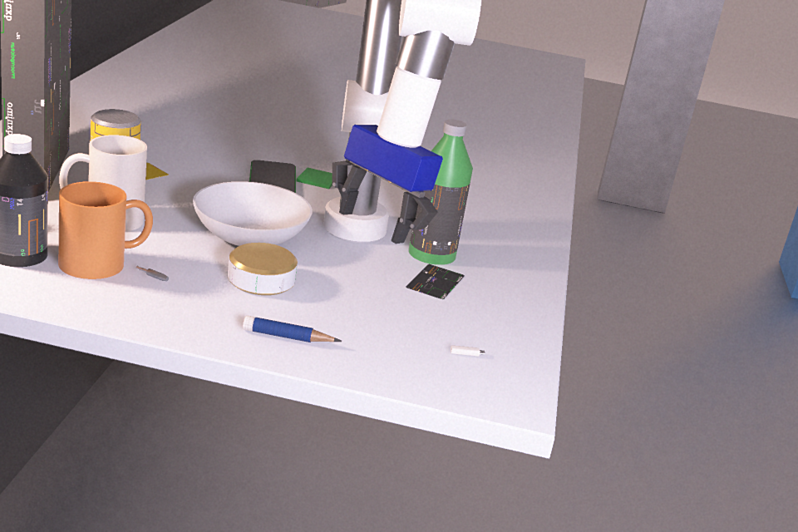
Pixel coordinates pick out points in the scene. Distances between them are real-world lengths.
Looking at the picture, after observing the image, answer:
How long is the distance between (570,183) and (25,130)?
89.6 centimetres

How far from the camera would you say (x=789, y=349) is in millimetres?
3208

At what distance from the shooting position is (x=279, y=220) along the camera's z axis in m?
1.494

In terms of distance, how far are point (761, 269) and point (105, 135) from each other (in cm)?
284.2

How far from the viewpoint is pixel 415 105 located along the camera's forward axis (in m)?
1.118

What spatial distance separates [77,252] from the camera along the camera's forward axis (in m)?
1.273

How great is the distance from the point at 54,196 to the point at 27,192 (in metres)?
0.235

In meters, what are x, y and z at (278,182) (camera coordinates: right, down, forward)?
(-0.184, -0.127, 1.625)

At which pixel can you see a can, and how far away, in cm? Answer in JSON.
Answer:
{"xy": [262, 268], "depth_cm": 130.3}

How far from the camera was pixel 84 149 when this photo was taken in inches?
64.98

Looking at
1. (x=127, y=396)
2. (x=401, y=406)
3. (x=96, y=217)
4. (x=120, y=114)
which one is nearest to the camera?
(x=401, y=406)

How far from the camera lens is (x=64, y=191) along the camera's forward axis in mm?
1286

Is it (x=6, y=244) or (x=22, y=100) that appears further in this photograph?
(x=22, y=100)

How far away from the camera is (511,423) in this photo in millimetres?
1145

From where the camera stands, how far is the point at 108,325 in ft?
3.940

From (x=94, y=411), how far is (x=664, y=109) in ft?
7.880

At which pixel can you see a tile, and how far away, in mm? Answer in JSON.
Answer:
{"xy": [316, 178], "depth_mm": 1670}

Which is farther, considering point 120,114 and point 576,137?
point 576,137

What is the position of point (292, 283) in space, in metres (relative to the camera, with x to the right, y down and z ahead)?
(-0.133, 0.021, 1.334)
